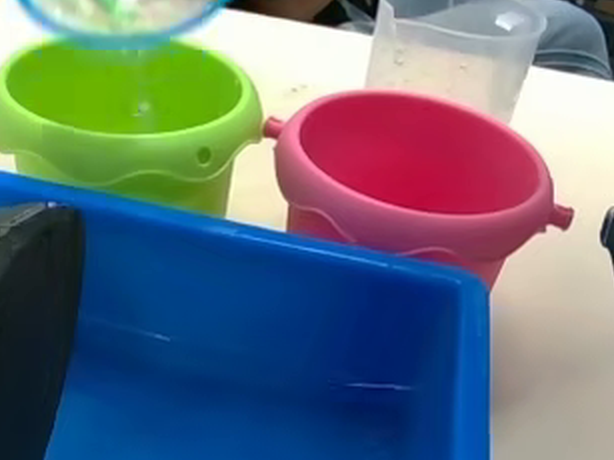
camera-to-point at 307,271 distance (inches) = 10.1
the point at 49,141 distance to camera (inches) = 10.9
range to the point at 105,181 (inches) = 10.9
